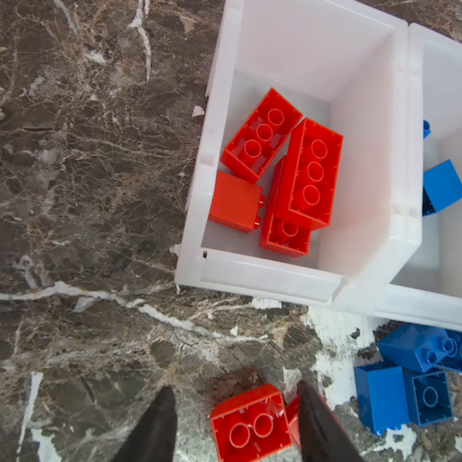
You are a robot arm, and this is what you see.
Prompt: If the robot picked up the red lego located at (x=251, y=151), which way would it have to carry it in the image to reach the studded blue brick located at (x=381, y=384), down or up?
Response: down

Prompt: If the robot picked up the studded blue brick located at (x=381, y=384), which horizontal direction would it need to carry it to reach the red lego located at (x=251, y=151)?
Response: left

